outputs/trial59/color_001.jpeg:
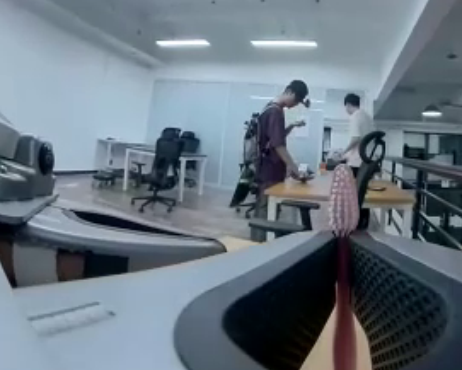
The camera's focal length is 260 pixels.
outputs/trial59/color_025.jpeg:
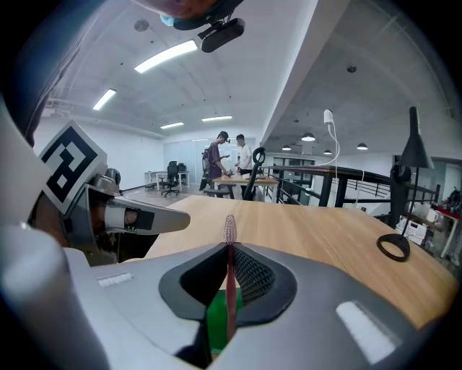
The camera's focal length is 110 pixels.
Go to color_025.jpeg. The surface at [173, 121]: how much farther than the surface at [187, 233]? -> 429 cm.
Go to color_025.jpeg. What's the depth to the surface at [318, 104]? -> 233 cm.
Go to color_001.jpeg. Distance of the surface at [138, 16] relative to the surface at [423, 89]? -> 643 cm.
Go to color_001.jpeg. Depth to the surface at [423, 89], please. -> 404 cm.
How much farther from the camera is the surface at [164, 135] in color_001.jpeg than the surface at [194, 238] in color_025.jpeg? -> 321 cm.
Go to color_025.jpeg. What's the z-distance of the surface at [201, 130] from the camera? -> 470 cm.
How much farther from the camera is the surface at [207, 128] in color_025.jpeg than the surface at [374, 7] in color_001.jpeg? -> 186 cm.
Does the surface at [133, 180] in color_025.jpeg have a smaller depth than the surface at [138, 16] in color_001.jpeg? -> Yes.
